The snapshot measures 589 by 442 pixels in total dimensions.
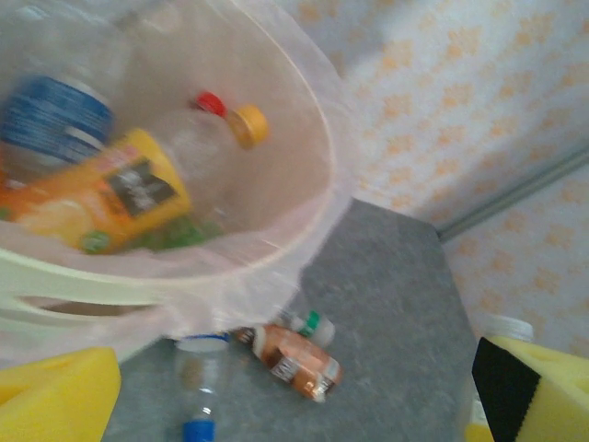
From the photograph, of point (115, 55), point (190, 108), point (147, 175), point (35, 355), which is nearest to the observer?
point (35, 355)

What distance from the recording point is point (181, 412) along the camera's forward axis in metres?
0.388

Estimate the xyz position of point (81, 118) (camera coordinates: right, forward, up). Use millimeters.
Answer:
(-137, 236, 68)

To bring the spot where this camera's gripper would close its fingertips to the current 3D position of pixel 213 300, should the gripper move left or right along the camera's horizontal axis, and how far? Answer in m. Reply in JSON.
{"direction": "left", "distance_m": 0.033}

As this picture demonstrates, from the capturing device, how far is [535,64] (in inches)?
21.36

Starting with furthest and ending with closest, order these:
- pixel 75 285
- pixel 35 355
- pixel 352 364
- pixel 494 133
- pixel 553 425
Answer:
pixel 494 133
pixel 352 364
pixel 35 355
pixel 75 285
pixel 553 425

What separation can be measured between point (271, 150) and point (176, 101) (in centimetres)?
11.4

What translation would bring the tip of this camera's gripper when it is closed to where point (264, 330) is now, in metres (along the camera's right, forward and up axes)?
(-0.033, 0.355, -0.099)

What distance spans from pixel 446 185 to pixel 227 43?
0.632 m

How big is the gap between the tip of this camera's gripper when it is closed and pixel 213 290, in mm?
66

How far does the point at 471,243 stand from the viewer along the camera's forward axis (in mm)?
888

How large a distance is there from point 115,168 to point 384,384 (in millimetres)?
521

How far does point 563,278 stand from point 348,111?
69.6 cm

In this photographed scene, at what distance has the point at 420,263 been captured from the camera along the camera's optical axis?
79.6 centimetres

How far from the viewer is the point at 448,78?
1.799 feet

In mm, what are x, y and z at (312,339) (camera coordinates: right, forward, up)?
(30, 490, -159)

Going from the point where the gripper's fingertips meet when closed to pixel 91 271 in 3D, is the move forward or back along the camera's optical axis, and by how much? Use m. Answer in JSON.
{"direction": "forward", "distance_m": 0.032}

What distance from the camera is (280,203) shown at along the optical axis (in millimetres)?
270

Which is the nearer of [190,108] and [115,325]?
[115,325]

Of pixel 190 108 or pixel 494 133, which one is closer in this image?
pixel 190 108

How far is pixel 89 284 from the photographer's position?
0.128 meters

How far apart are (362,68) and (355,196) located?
31.3cm

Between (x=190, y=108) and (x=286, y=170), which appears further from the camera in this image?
(x=190, y=108)

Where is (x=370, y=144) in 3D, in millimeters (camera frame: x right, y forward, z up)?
(144, 650, 140)

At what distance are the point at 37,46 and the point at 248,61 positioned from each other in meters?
0.149

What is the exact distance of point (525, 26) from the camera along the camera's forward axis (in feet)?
1.601

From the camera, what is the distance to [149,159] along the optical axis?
0.214 metres
